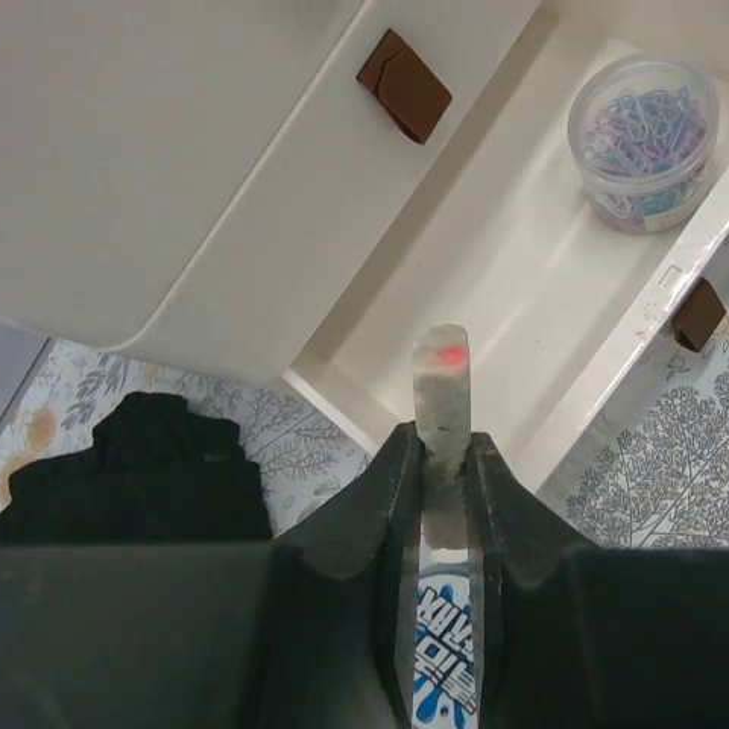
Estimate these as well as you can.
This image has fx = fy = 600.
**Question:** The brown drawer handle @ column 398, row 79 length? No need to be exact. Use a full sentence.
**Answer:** The actual length of the brown drawer handle @ column 398, row 79 is close to 34 mm.

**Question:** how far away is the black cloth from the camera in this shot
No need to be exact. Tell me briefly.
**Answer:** The depth at the black cloth is 324 mm.

